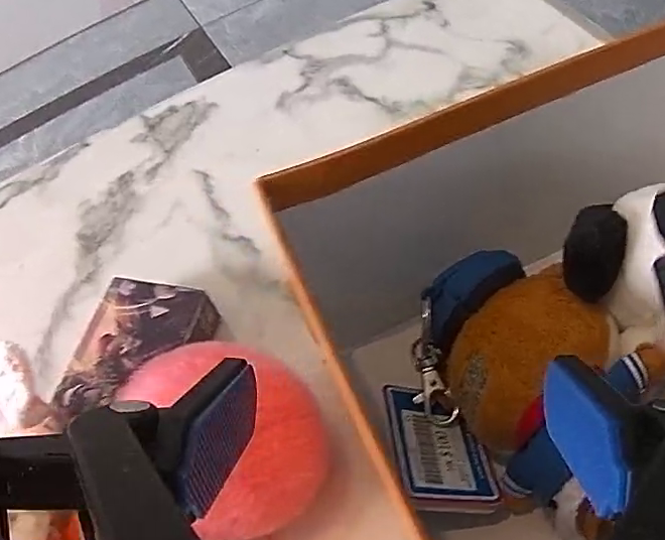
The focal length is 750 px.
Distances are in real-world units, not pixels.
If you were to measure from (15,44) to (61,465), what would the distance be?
1.46 m

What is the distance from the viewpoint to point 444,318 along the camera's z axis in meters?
0.28

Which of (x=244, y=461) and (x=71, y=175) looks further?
(x=71, y=175)

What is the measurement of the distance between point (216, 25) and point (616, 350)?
1194 millimetres

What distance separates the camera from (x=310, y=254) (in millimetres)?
280

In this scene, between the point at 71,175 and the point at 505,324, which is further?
the point at 71,175

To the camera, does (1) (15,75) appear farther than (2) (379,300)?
Yes

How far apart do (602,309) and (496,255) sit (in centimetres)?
4.5

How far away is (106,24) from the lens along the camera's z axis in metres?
1.40

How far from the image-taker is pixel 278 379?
27.0cm

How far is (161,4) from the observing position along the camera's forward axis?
1.40 metres

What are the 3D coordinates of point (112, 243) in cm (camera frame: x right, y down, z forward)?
(-12.5, -1.3, 41.5)

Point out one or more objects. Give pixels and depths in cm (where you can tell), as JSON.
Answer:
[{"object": "brown bear", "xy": [526, 344], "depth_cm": 25.4}, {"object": "pink ball", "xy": [270, 433]}, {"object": "desk", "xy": [98, 177], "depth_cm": 45.3}]

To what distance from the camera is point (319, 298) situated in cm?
30.0

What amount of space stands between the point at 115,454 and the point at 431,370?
213 millimetres

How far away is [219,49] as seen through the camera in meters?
1.26

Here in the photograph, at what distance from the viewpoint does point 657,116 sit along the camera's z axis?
292mm

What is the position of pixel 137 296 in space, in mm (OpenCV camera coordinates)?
(-93, 14, 352)
